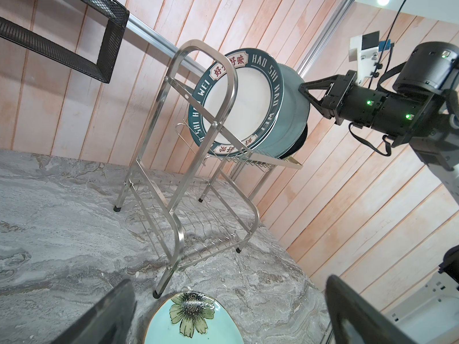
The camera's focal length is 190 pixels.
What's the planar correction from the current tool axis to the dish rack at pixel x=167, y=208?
left 11.6 cm, then down 12.3 cm
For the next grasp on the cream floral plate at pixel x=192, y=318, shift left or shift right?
left
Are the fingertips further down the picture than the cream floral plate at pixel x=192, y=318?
no
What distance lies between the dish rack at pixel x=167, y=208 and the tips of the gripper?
28.6 cm
